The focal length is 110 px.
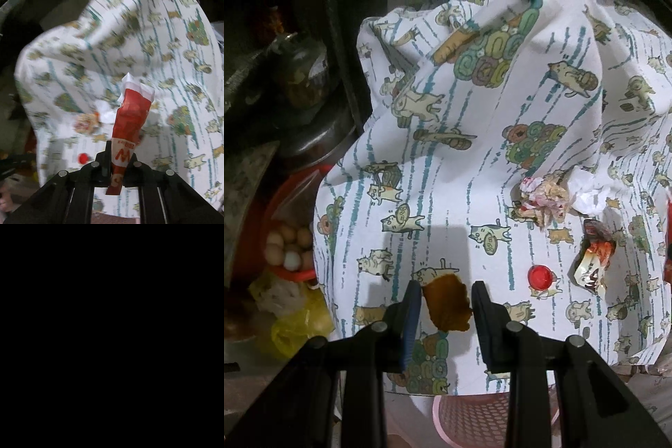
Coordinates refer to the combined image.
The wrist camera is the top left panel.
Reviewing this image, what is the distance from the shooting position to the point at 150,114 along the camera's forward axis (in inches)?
9.70

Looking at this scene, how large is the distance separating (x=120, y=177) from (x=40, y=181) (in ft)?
1.231

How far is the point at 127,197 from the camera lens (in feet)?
0.525

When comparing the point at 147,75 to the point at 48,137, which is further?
the point at 48,137

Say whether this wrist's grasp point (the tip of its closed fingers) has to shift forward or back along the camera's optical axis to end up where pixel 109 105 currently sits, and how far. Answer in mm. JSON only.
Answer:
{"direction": "forward", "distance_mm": 123}

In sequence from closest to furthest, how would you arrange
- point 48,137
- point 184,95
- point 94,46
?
1. point 94,46
2. point 184,95
3. point 48,137

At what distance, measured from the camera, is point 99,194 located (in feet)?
0.599

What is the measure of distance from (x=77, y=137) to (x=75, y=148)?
0.035 metres

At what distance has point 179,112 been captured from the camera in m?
0.214

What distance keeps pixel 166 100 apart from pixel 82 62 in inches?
8.58

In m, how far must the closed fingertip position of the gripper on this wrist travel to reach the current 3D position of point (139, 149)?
0.106

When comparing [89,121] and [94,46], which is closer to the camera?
[94,46]

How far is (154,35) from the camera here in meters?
0.176

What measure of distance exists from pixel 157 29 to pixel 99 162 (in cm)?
26.7

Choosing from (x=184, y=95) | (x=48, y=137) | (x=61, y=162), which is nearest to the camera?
(x=184, y=95)

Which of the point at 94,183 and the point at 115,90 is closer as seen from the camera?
the point at 94,183

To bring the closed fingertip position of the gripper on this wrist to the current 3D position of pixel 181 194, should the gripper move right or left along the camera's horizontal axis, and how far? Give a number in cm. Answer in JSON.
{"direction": "right", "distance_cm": 3.8}

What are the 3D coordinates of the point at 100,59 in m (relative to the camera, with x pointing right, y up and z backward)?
(-0.022, 0.097, -0.179)

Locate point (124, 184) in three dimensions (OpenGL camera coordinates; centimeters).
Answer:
(0.9, -5.3, -6.3)

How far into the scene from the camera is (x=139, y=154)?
20.6 centimetres

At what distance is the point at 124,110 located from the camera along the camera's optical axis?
3.33 inches

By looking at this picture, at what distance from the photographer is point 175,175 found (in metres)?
0.055

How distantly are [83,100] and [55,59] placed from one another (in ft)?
0.413

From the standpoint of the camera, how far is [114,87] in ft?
0.822

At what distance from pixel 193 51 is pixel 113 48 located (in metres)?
0.217

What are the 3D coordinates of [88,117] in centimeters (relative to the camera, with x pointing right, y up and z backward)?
(-5.9, -1.3, -26.3)

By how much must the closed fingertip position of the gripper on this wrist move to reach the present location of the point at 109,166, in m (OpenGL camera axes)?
(-0.008, -0.001, 0.052)
